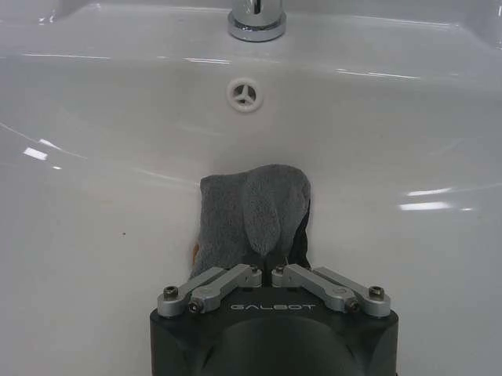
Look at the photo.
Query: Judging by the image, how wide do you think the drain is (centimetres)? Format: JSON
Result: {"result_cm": 2.8}
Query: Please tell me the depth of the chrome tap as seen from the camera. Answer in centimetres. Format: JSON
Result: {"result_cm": 24.4}
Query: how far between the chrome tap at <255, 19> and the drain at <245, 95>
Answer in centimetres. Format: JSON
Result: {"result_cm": 6.4}
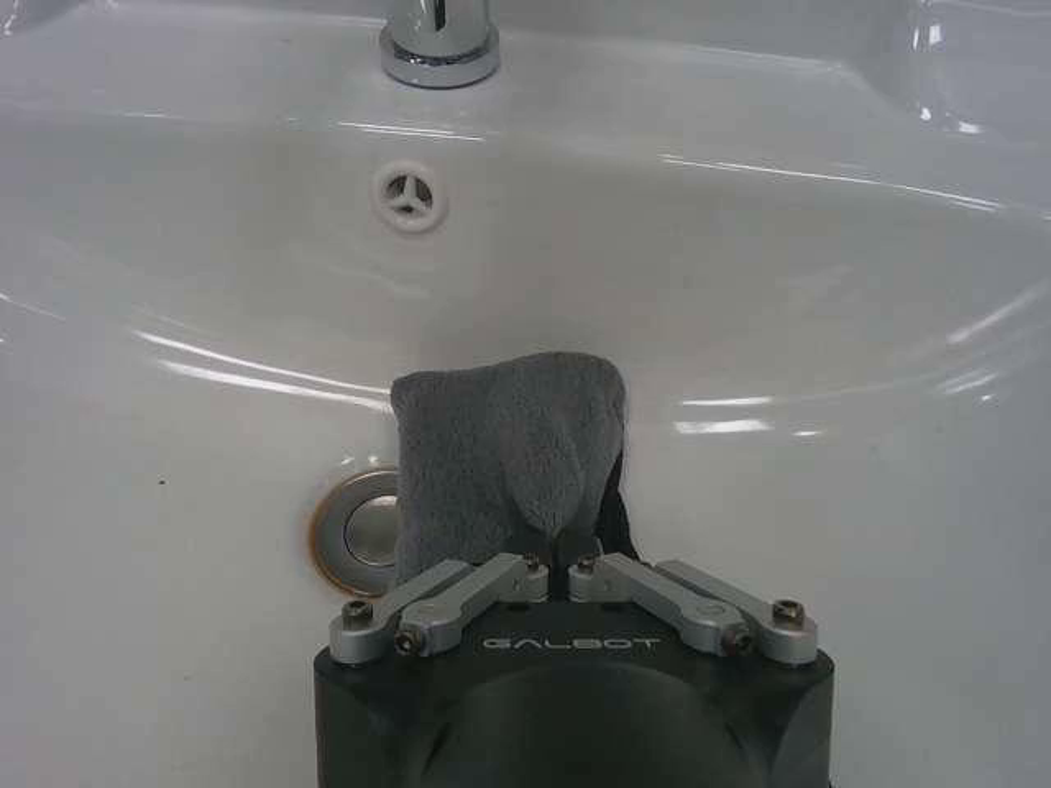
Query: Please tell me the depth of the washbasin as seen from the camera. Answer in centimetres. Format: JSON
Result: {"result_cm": 23.9}
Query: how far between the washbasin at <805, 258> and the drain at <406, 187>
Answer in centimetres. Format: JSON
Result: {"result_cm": 15.3}
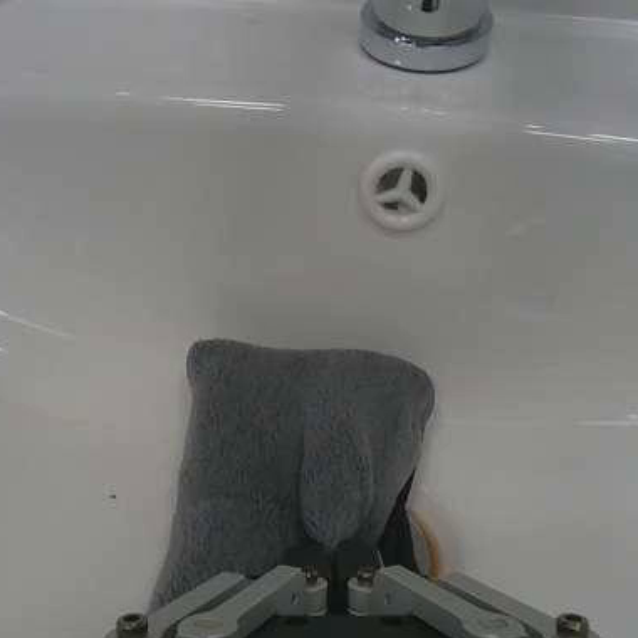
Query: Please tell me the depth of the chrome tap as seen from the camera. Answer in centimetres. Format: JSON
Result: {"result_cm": 23.4}
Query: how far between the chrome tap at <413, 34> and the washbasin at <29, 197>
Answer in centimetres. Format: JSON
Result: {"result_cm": 15.3}
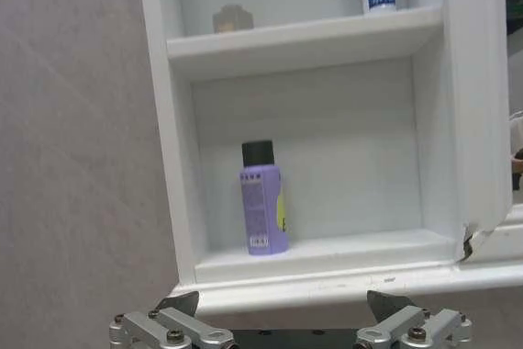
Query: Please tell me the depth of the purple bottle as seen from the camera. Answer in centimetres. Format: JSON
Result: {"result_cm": 38.2}
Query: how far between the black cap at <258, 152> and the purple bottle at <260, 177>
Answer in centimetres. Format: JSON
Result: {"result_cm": 2.7}
